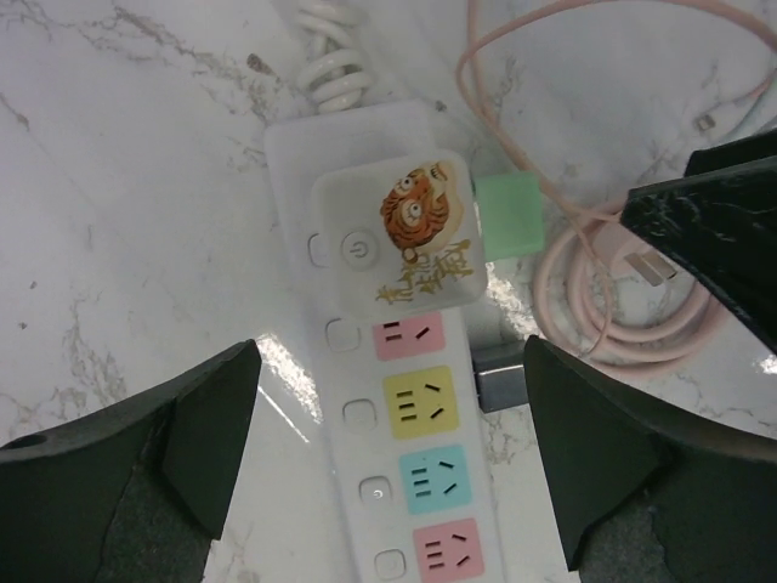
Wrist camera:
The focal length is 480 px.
Input: For a vector drawn from the plug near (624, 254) to the white cube adaptor in image coordinates, does its horizontal component point right or left?
Output: Left.
Input: If x runs from the photo's left edge rightward, is the white cube adaptor's x minus the plug's x negative?
Output: Yes.
